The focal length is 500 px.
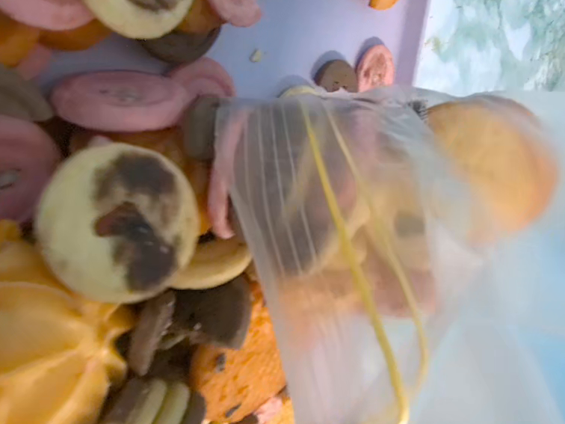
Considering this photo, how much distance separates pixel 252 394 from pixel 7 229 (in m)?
0.091

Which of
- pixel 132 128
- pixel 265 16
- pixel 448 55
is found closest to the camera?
pixel 132 128

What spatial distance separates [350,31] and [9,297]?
0.168 metres

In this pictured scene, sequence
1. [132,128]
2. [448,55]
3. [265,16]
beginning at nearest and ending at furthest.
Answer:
[132,128] < [265,16] < [448,55]

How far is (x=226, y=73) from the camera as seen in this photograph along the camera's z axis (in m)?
0.153

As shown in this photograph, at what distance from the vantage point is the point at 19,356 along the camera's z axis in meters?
0.097

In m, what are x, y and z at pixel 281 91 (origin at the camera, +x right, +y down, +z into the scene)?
(0.001, -0.044, 0.192)

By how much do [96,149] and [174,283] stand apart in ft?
0.110

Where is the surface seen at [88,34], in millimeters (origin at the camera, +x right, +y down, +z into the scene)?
(-44, -39, 119)

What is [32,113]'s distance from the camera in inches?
4.04

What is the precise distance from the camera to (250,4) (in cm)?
14.1

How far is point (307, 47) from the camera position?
197 millimetres

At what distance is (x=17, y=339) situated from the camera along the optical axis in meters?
0.097

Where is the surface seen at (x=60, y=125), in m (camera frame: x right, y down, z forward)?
(-0.051, -0.020, 0.121)

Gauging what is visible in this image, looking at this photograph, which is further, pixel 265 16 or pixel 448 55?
pixel 448 55

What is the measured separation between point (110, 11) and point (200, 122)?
31 millimetres

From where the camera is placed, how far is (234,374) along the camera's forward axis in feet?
0.502

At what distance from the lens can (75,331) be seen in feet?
0.340

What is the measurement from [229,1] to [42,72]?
49mm

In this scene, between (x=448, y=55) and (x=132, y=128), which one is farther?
(x=448, y=55)

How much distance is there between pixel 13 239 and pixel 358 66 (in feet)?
0.534

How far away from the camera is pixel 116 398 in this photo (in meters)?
0.117
